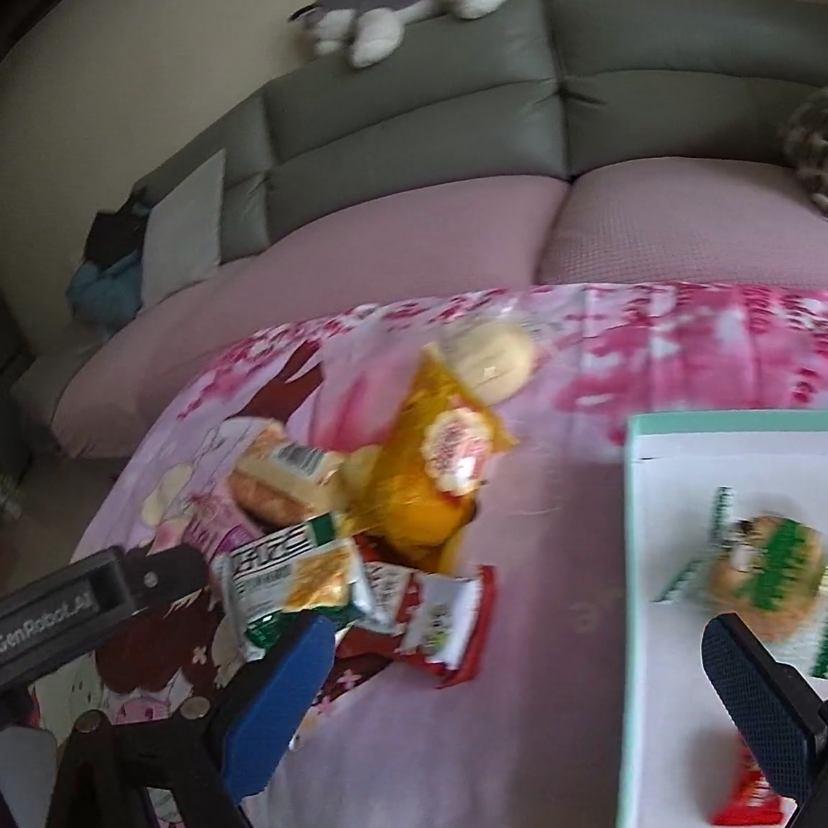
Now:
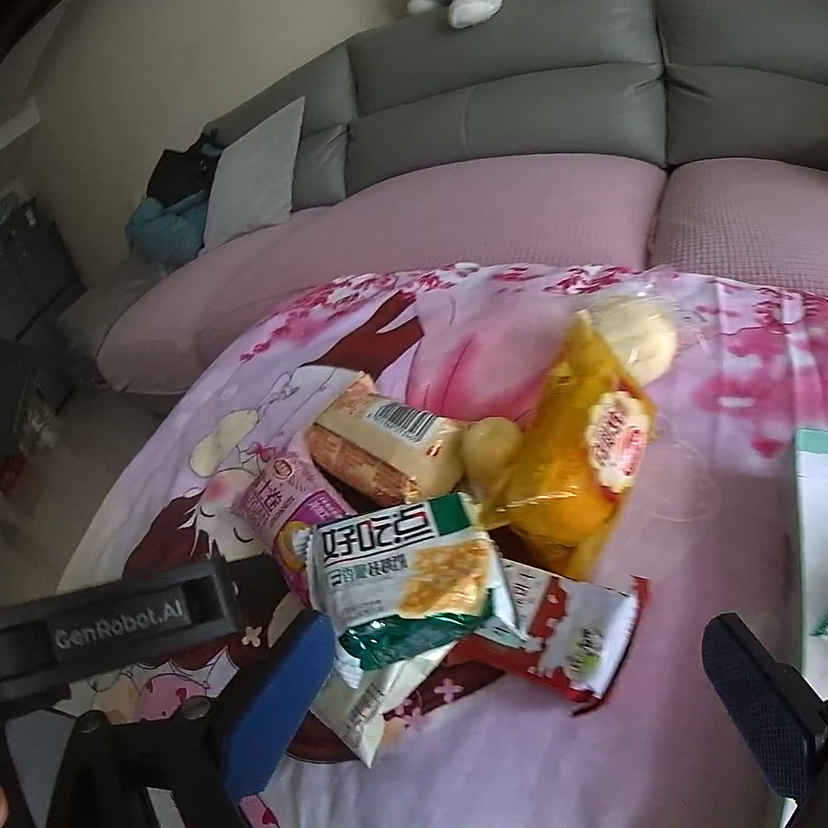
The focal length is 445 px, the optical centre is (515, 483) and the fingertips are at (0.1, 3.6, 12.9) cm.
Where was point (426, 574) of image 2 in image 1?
[305, 577]
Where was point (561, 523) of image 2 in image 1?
[413, 527]
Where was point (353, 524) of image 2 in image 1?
[254, 546]
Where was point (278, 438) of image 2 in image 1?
[209, 485]
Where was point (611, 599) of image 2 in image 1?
[456, 585]
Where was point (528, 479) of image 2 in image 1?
[379, 493]
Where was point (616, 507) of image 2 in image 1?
[471, 509]
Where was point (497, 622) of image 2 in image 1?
[360, 610]
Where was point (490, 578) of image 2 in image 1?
[351, 575]
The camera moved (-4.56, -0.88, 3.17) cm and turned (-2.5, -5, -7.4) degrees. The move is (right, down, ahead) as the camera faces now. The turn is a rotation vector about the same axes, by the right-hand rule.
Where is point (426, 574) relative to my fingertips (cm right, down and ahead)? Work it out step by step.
Match in image 1: (305, 577)
Lens distortion: too large to triangulate
Depth: about 13.8 cm
Right of the camera = (x - centre x) * depth / focal length = (426 - 515) * 13.8 / 445 = -2.8 cm
Down from the camera = (y - centre y) * depth / focal length = (574 - 483) * 13.8 / 445 = 2.8 cm
From the fingertips = (right, down, depth) - fingertips = (-2.8, 2.8, 13.8) - (0.1, 3.6, 12.9) = (-2.9, -0.8, 0.9) cm
If I closed now, would that point be between the fingertips? maybe
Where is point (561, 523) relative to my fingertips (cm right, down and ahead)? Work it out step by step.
Match in image 1: (413, 527)
Lens distortion: small
Corrected for the turn = (413, 527) rotated by (2.5, 5, 7.4) degrees = (450, 496)
Parallax in x = 450 - 561 = -111 px
Pixels from centre = 450 - 515 = -65 px
Depth = (focal length * move right - pixels from centre * move ahead) / parallax = (445 * (-4.56) - (-65) * 3.17) / (-111) = (-2029.2 - (-206.05)) / (-111) = -1823.15 / (-111) = 16.4 cm
Right of the camera = (x - centre x) * depth / focal length = (561 - 515) * 16.4 / 445 = 1.7 cm
Down from the camera = (y - centre y) * depth / focal length = (523 - 483) * 16.4 / 445 = 1.5 cm
From the fingertips = (right, down, depth) - fingertips = (1.7, 1.5, 16.4) - (0.1, 3.6, 12.9) = (1.6, -2.1, 3.5) cm
If I closed now, would that point be between the fingertips? no
